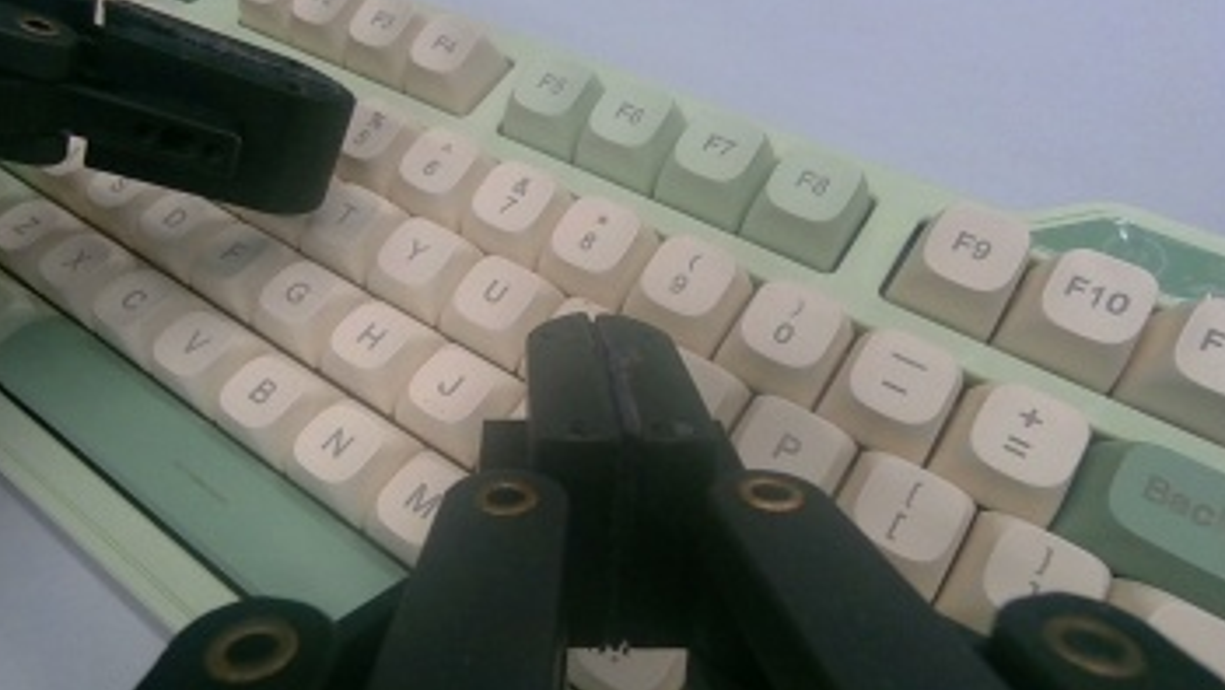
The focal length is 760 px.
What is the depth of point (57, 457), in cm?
13.9
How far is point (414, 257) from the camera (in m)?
0.143
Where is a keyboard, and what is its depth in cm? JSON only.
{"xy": [225, 373], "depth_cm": 13.6}
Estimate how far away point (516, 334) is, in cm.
13.3
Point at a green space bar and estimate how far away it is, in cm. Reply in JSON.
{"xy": [222, 499], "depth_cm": 12.5}
